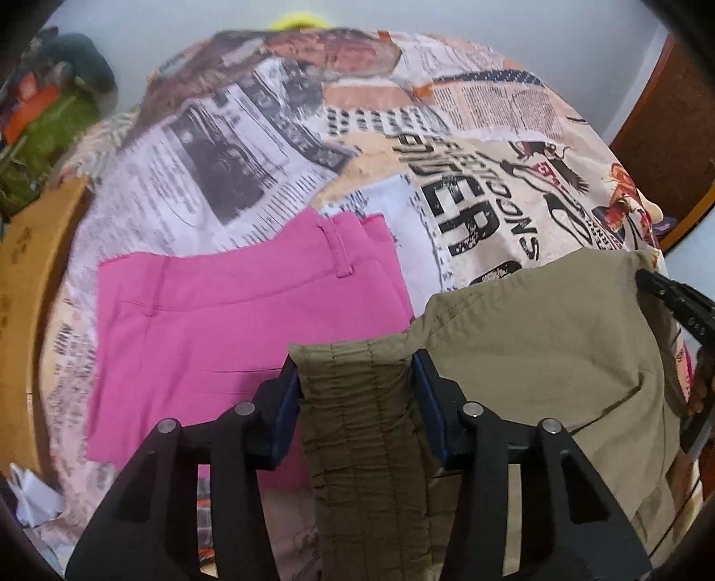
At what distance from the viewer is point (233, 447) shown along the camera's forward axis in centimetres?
5.9

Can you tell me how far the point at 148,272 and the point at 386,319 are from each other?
184mm

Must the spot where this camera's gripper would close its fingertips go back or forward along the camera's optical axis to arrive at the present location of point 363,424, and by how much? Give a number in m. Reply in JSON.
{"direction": "back", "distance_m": 0.029}

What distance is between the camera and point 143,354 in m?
0.142

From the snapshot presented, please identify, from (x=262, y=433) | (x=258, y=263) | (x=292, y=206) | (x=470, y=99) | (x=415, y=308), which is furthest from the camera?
(x=470, y=99)

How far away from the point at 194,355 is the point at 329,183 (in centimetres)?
17.7

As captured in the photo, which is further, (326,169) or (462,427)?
(326,169)

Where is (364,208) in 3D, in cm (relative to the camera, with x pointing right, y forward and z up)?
(0.4, 20.0, 5.9)

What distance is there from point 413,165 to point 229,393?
8.38 inches

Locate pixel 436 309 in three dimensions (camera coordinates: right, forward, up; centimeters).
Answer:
(3.5, 12.1, -1.0)

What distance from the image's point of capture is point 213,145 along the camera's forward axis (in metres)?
0.234

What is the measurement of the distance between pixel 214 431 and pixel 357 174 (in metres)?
0.213

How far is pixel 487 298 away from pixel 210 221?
0.753ft

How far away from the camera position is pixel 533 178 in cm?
20.0

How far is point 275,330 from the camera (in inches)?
6.36

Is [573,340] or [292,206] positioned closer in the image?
[573,340]

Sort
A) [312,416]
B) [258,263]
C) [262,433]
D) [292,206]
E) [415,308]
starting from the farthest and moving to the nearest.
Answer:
1. [292,206]
2. [258,263]
3. [415,308]
4. [312,416]
5. [262,433]

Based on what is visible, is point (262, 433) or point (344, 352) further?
point (344, 352)

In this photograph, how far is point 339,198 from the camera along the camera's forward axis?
21.1 centimetres

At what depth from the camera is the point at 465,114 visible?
28.3 centimetres

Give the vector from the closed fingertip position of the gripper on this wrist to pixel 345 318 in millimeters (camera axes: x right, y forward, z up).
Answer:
(-8, 24, 18)

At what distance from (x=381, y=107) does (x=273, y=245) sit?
0.737 feet

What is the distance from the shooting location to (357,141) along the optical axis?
0.255m

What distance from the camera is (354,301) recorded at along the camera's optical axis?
6.18 inches

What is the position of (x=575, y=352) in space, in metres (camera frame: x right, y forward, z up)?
(0.110, 0.105, -0.033)

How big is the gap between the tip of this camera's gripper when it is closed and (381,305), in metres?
0.037

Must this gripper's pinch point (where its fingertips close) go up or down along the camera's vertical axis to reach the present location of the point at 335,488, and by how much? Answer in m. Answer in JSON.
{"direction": "down", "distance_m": 0.050}
